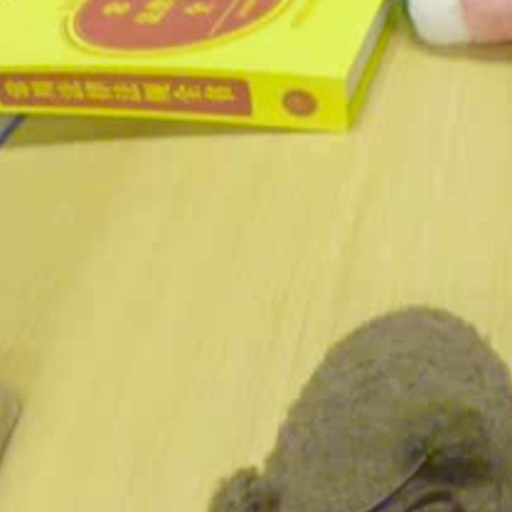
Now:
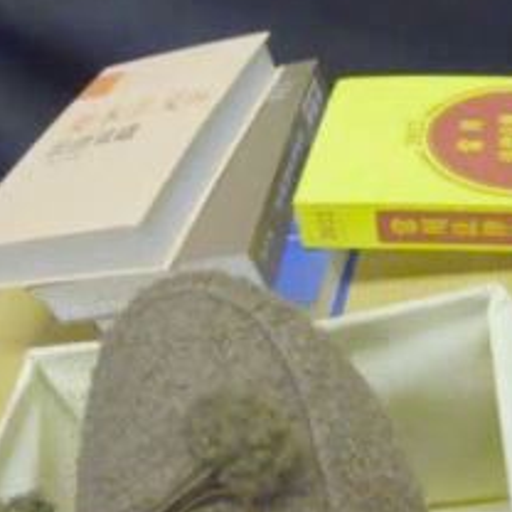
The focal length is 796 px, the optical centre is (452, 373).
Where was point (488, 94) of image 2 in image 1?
out of view
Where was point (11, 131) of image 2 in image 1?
out of view
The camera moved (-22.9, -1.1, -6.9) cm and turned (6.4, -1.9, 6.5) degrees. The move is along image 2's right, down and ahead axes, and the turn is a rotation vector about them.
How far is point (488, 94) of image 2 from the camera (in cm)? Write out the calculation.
Match in image 1: out of view, so can't triangulate
Depth ≈ 55.0 cm
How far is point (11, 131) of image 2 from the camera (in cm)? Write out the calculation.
Match in image 1: out of view, so can't triangulate
Depth ≈ 77.3 cm
